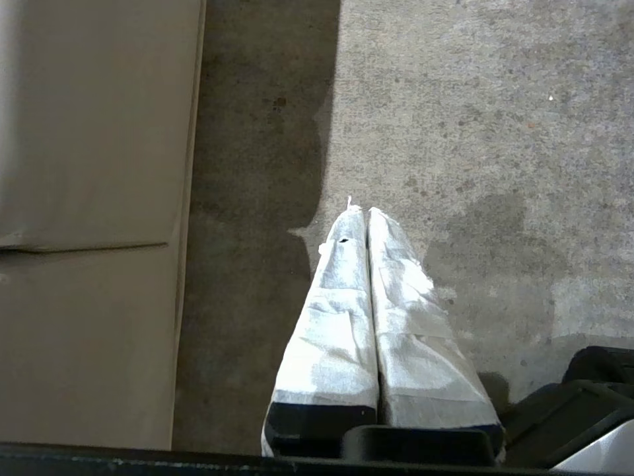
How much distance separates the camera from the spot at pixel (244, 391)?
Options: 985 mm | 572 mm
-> 572 mm
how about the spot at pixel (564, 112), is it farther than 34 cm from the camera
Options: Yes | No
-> Yes
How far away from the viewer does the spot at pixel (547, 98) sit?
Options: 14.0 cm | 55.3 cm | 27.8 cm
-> 55.3 cm
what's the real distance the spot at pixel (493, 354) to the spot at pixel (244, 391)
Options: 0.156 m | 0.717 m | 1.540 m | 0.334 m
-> 0.334 m
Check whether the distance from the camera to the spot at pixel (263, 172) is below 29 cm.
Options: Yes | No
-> No
